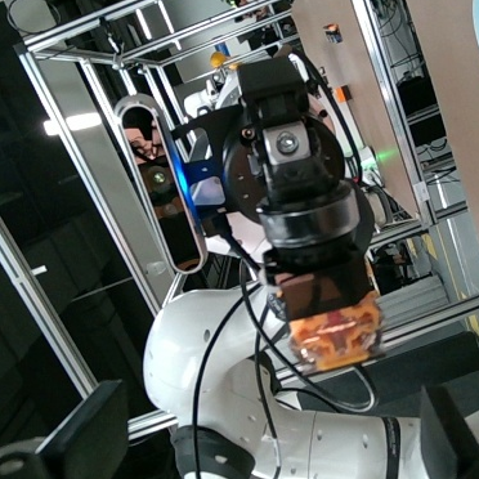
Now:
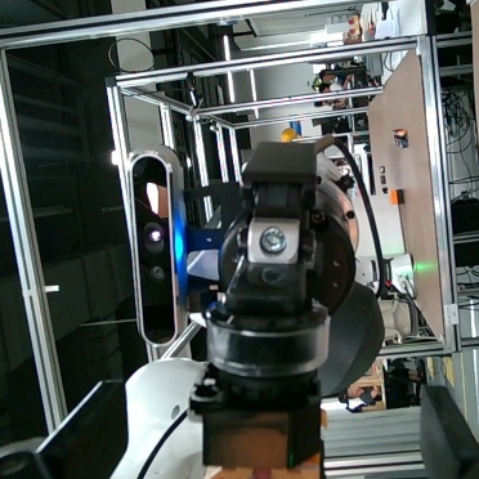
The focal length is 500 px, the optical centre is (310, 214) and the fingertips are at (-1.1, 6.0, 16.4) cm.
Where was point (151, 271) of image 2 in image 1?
[164, 209]
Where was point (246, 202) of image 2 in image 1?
[252, 119]
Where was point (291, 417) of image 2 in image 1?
[346, 268]
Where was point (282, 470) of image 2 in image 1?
[348, 308]
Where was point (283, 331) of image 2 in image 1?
[322, 205]
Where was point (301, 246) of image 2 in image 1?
[310, 142]
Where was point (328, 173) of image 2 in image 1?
[302, 78]
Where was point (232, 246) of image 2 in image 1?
[234, 165]
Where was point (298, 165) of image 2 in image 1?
[286, 75]
